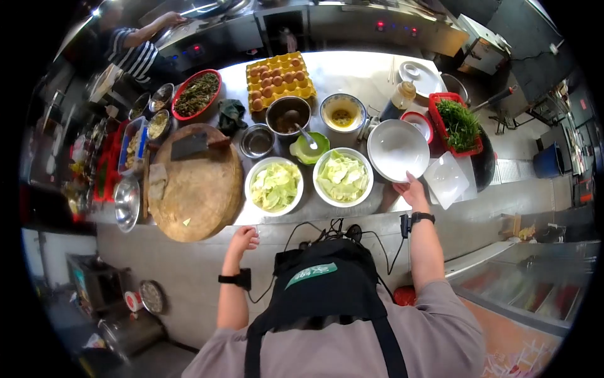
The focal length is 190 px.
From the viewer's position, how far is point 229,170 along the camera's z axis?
63.0 centimetres

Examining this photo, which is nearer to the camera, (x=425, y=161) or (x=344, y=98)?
(x=425, y=161)

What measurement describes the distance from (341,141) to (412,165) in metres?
0.281

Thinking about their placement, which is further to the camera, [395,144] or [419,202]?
[395,144]

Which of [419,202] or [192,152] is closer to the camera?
[419,202]

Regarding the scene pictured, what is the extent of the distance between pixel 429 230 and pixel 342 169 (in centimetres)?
32.9

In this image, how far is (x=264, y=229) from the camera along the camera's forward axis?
1.507 metres

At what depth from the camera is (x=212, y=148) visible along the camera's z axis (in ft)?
2.085

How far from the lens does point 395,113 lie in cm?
62.8

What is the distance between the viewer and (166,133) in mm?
776

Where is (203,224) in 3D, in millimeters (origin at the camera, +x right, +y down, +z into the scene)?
(-396, 129, 611)

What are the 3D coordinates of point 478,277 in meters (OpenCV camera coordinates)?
(1.334, 0.713, 0.997)

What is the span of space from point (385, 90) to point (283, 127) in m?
0.514

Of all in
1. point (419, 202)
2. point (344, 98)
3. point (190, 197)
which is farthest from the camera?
point (344, 98)

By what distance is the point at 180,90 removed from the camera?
80.2 cm

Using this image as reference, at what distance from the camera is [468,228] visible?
5.032ft

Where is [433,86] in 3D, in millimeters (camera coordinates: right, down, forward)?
(631, -540, 766)

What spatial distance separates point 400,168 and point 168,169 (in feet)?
3.042

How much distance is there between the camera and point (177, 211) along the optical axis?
2.022 feet

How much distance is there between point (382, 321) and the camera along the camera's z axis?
21.6 centimetres

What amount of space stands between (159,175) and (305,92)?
0.702 m

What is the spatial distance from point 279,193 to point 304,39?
1628 millimetres

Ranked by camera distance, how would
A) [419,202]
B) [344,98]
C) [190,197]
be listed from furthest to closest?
[344,98] → [190,197] → [419,202]
